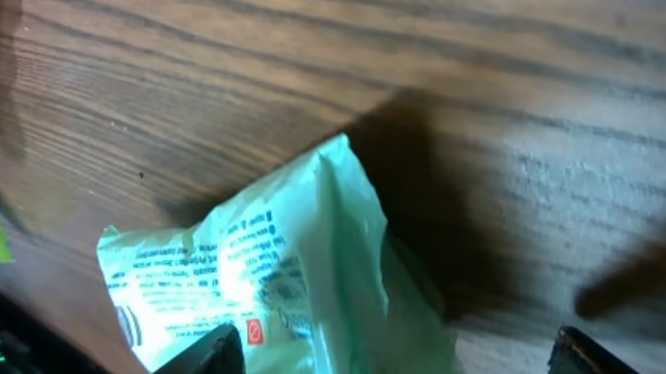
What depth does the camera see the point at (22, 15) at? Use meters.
0.157 m

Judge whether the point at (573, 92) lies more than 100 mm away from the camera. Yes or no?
no

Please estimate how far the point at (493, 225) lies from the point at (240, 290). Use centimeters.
5.0 cm

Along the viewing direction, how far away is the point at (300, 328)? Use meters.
0.097 m

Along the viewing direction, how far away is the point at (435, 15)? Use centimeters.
7.5 cm

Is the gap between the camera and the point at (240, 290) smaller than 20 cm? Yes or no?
yes

